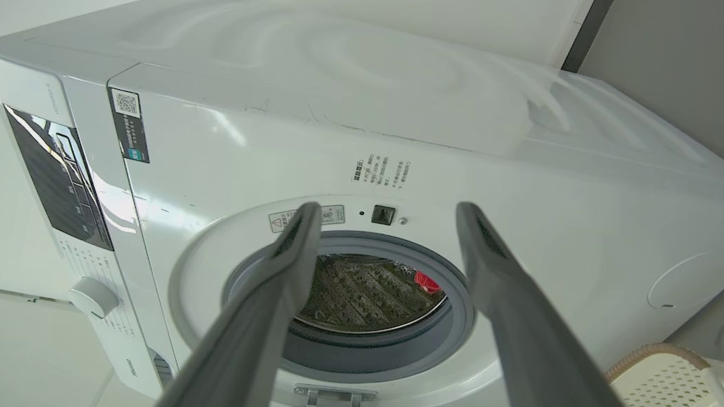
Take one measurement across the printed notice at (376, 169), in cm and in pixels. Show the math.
Actual size: about 4.8 cm
Endpoints: (355, 166), (408, 175)
Size in the image = sqrt((408 - 355)^2 + (175 - 166)^2) = 54 px
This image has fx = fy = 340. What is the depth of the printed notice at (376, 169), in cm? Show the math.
Depth = focal length * actual size / size in the image = 340 * 4.8 / 54 = 30.2 cm
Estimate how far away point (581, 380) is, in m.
0.06
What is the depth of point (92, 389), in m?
1.08
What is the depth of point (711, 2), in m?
0.52
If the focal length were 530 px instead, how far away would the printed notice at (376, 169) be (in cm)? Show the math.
Depth = focal length * actual size / size in the image = 530 * 4.8 / 54 = 47.1 cm
